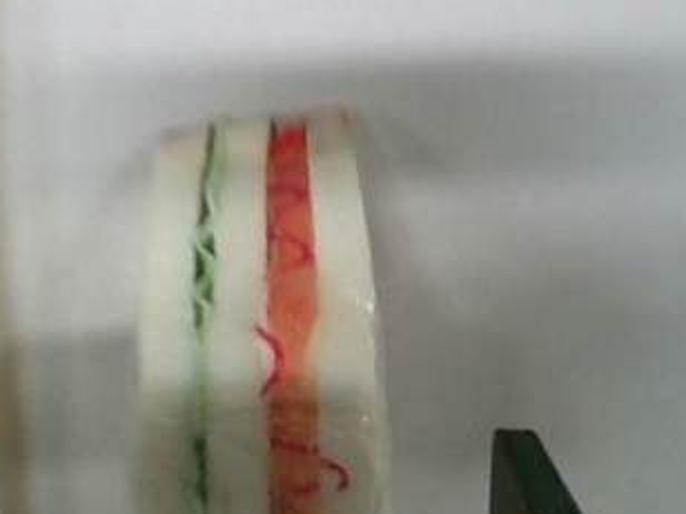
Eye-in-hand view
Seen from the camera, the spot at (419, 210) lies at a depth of 0.226 metres.
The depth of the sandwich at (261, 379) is 0.170 metres.
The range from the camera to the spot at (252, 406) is 0.169 metres.
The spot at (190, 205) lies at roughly 0.194 metres from the camera.
